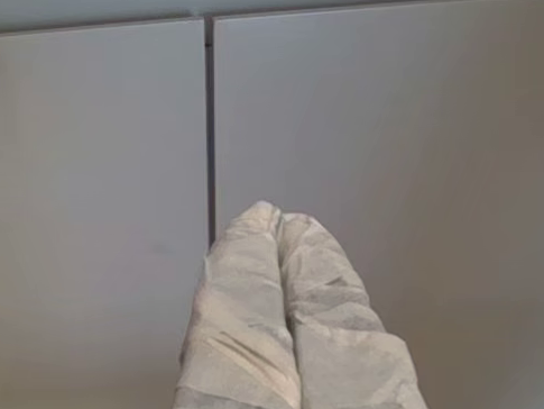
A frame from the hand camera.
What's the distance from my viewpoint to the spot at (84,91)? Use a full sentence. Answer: From the lens, the spot at (84,91) is about 35.3 cm away.
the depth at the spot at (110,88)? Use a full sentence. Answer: The spot at (110,88) sits 35.5 cm from the camera.
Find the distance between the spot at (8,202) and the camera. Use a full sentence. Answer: The distance between the lens and the spot at (8,202) is 37.7 cm.
